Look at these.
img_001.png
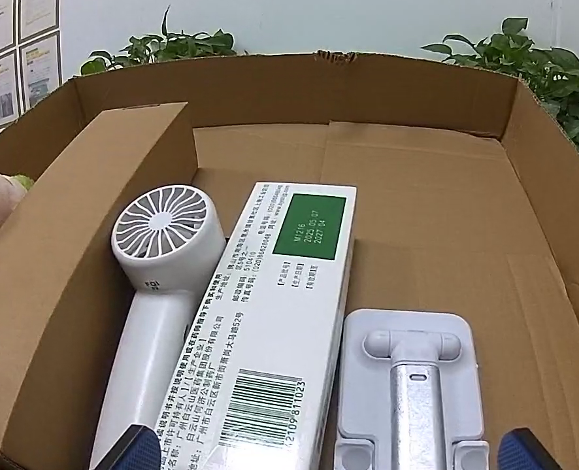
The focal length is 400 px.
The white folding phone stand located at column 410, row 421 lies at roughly 13.2 cm from the camera.
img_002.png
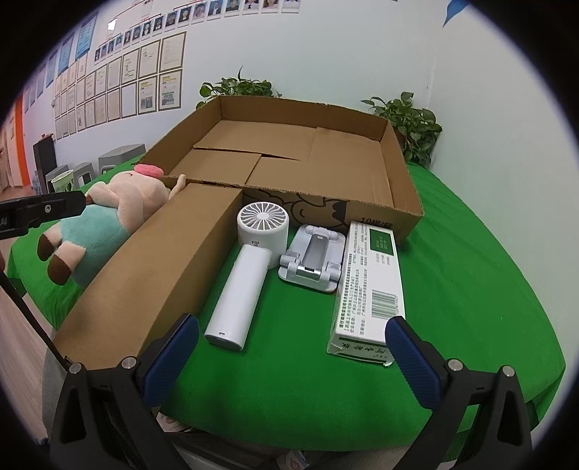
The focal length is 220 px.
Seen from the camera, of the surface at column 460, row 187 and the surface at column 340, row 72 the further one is the surface at column 340, row 72.
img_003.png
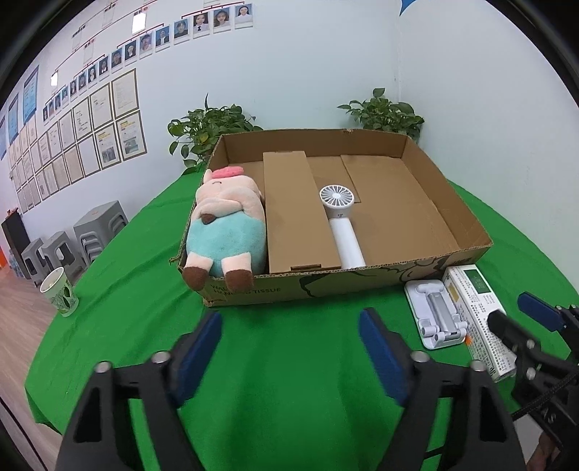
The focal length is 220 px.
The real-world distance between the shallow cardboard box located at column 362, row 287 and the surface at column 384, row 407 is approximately 17.1 cm.
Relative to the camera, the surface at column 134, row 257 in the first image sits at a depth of 17.2 cm.
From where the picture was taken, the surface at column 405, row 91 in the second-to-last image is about 103.4 cm away.
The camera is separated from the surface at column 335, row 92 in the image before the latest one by 118.9 cm.
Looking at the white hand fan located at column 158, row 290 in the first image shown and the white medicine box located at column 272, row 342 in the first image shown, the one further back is the white hand fan.
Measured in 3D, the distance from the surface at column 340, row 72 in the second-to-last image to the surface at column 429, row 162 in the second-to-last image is 82.7 cm.
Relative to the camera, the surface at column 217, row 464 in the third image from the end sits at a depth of 11.5 cm.
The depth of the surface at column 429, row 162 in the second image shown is 95.2 cm.
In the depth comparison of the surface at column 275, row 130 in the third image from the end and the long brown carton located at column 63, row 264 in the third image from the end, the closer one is the long brown carton located at column 63, row 264 in the third image from the end.
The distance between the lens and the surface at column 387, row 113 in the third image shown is 99.2 cm.
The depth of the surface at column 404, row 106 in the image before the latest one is 94.1 cm.
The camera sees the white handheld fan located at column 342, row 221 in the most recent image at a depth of 37.9 cm.
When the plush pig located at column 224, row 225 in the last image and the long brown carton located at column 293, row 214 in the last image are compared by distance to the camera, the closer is the plush pig.
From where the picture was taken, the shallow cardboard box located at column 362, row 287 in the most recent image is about 30.8 cm away.
